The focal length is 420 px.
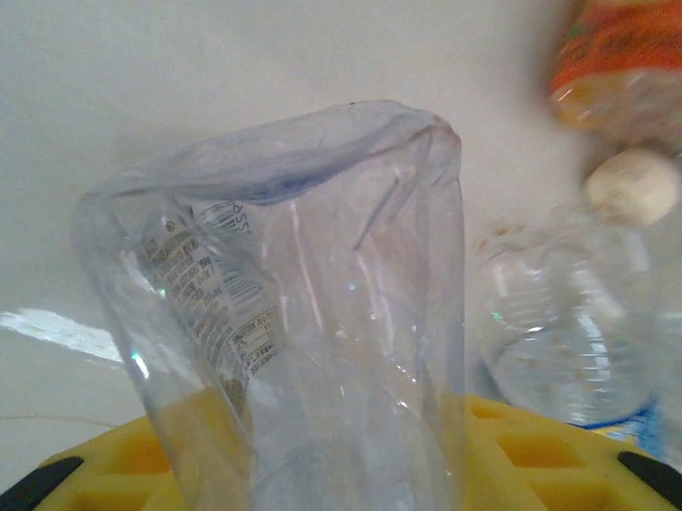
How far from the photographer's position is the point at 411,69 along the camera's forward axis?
0.15 meters

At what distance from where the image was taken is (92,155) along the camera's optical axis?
0.12 meters

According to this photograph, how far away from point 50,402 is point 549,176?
0.677 ft

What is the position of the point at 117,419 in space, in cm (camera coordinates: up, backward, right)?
(-5.5, -13.8, -7.4)

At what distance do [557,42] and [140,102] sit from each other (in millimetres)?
162

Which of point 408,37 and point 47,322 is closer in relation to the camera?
point 47,322

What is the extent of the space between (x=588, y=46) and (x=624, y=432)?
13.4cm

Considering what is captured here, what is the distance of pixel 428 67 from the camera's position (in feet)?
0.50

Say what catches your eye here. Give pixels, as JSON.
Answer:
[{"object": "crumpled clear bottle", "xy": [288, 319]}]

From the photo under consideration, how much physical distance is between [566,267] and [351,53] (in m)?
0.11

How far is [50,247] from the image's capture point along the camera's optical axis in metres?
0.12

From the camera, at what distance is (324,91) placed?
141mm

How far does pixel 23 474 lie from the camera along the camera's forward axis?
0.13 metres

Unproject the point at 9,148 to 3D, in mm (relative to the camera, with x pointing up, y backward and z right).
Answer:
(29, -114, -91)

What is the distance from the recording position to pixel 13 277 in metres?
0.12

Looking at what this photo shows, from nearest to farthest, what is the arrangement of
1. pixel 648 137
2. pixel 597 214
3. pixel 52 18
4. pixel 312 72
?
pixel 52 18 → pixel 312 72 → pixel 648 137 → pixel 597 214

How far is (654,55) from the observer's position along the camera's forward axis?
0.13 meters

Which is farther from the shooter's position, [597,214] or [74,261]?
[597,214]
